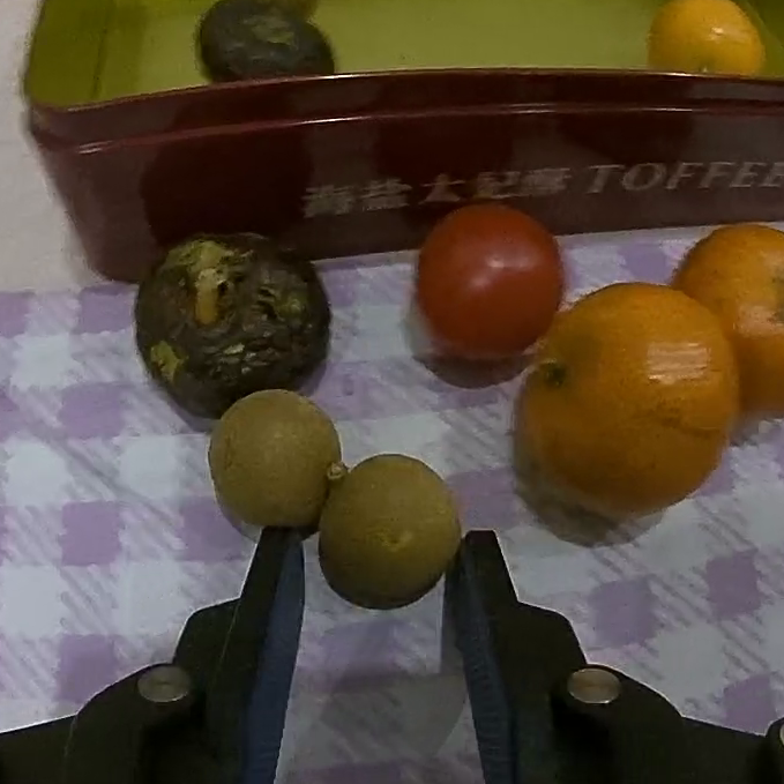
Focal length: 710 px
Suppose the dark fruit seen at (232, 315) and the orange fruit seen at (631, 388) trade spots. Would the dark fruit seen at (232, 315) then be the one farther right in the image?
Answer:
yes
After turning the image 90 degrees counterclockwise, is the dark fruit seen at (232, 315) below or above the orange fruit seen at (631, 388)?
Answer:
below
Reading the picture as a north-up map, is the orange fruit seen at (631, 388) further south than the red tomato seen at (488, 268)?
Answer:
yes
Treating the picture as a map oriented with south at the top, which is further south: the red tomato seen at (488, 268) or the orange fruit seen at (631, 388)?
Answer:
the red tomato
